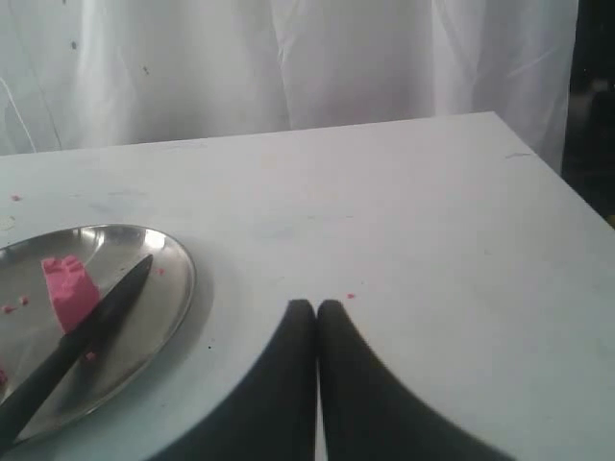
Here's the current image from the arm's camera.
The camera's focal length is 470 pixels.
Give an estimate of the distance between pixel <485, 209> and pixel <179, 429>. Use inches. Digits only.
Answer: 14.4
What's the depth of pixel <179, 429> in this frame, in inches? Digits only.
Answer: 11.9
Roughly how far is pixel <185, 287> from pixel <234, 294> in the actual scene, in inches? Digits only.
Answer: 1.7
